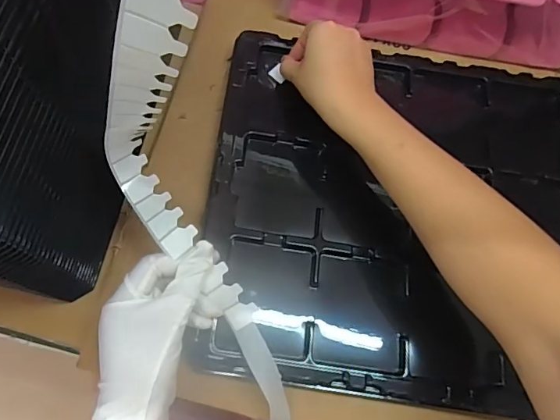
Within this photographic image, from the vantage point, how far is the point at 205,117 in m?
0.483

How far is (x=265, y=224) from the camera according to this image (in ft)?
1.422

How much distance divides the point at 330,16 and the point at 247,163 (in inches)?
7.51

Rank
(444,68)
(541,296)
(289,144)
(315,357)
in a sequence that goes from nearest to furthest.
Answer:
(541,296) → (315,357) → (289,144) → (444,68)

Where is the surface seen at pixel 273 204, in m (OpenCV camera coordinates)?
(-0.007, -0.006, 0.440)

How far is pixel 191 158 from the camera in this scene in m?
0.474

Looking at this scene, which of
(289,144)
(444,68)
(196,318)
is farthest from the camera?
(444,68)

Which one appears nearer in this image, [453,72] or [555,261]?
[555,261]

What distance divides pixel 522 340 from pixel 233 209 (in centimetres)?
24.5

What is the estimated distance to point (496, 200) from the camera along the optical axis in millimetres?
346

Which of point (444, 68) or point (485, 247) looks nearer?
point (485, 247)

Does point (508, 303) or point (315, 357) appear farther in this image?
point (315, 357)

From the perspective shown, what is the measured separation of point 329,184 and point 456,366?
7.75 inches

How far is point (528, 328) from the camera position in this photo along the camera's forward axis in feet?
1.040

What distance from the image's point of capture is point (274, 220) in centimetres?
43.6

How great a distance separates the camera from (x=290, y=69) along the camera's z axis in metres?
0.444

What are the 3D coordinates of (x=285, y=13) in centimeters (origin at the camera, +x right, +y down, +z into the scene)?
(0.5, -22.7, 52.3)

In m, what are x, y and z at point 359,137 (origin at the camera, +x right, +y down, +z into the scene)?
(0.064, -0.061, 0.383)

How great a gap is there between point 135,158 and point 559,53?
462 mm

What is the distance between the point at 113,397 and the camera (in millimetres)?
323

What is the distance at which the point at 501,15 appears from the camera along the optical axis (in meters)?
0.513

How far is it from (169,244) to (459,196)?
220 mm

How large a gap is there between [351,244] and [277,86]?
0.177 metres
